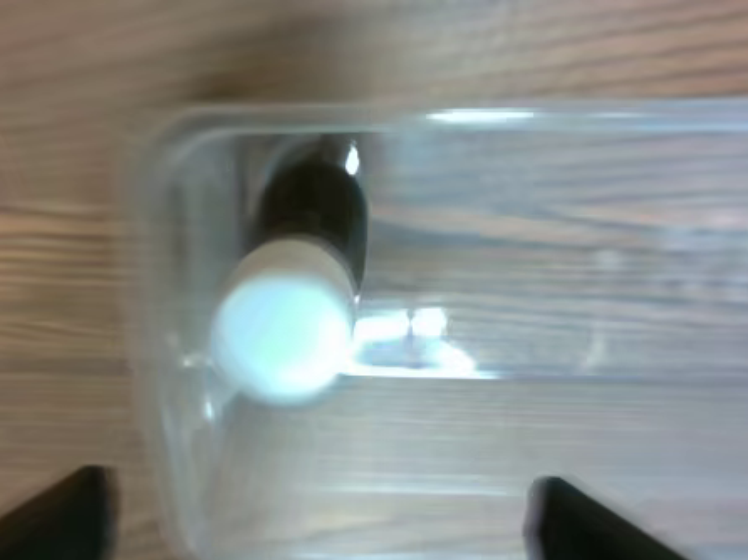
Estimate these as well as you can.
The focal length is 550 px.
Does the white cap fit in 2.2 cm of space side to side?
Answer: no
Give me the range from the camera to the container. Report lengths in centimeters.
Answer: around 24 cm
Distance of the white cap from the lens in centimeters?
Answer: around 14 cm
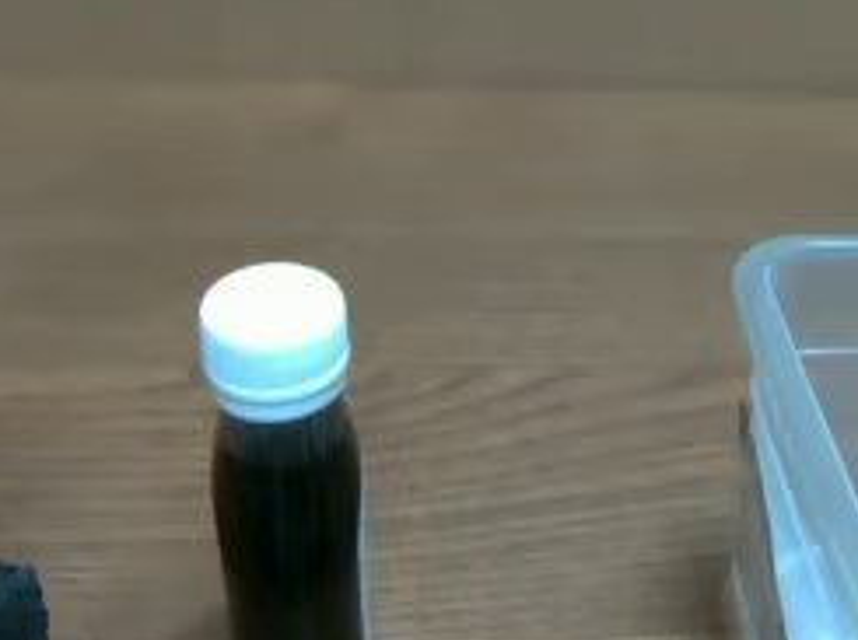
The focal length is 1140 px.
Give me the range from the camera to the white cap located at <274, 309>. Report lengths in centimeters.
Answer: around 24 cm
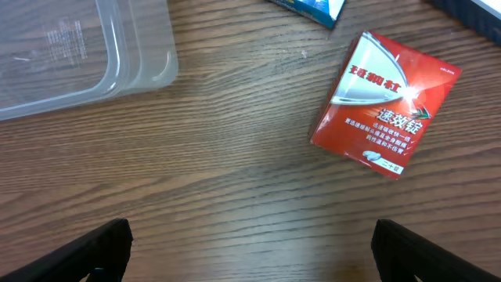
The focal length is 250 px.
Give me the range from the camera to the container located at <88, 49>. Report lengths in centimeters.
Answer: around 24 cm
